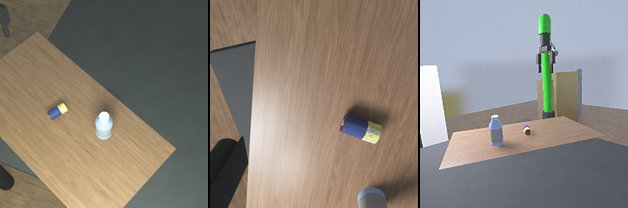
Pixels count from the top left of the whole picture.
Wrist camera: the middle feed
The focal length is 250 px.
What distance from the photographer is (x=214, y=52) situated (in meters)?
0.40

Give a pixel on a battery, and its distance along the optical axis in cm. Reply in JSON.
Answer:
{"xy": [360, 129], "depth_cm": 39.0}

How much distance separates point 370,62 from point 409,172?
0.23m

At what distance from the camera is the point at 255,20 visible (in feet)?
3.99

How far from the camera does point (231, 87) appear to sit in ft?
1.37

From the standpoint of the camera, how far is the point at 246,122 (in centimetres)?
44.1

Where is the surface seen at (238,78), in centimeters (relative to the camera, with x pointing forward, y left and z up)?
(41.0, 12.5, 4.1)

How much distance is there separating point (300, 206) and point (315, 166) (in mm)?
108

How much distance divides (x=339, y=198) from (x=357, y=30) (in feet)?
1.07

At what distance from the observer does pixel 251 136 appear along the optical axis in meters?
0.45

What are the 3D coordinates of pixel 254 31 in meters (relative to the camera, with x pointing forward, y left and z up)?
(1.238, 0.296, 0.360)

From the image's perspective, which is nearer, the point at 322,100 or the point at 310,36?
the point at 310,36

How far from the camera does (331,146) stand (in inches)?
17.51

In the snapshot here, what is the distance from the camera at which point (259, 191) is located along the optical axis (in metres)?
0.50

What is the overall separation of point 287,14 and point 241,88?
14.4cm

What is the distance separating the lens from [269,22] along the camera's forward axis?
0.37 m
